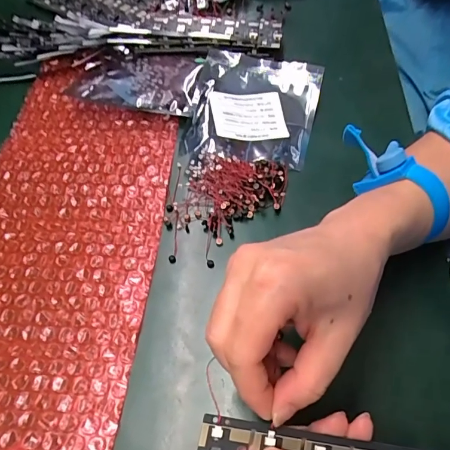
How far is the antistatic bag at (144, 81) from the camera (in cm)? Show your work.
Endpoints: (68, 88), (191, 110)
True span ≈ 10.7 cm
Span in pixels = √((191 − 68)² + (110 − 88)²) = 125 px
Focal length ≈ 380 px
Distance from the camera = focal length × true span ÷ span in pixels = 380 × 10.7 ÷ 125 = 32.5 cm
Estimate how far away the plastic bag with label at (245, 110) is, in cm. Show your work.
Endpoints: (193, 94), (316, 111)
True span ≈ 10.0 cm
Span in pixels = √((316 − 193)² + (111 − 94)²) = 124 px
Distance from the camera = focal length × true span ÷ span in pixels = 380 × 10.0 ÷ 124 = 30.6 cm
